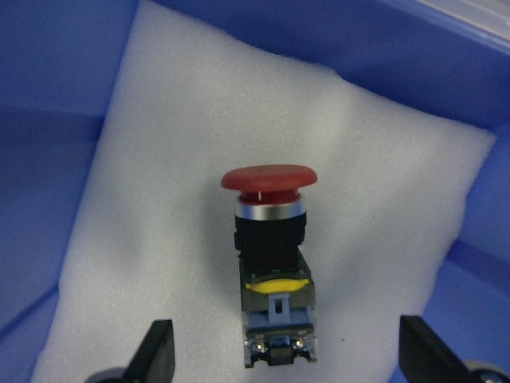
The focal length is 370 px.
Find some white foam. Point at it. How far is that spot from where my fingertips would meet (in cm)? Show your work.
Where the fingertips would meet: pixel (283, 325), depth: about 16.0 cm
White foam: pixel (205, 105), depth: about 16.7 cm
Ahead = object depth - fingertip depth = 16.7 - 16.0 = 0.7 cm
Right of the fingertips: about -3.5 cm
Down from the fingertips: about -9.6 cm
Distance = sqrt(ahead^2 + right^2 + down^2) = sqrt(0.7^2 + (-3.5)^2 + (-9.6)^2) = 10.2 cm
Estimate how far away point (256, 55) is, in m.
0.165
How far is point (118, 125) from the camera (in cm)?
16.7
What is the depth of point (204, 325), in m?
0.185
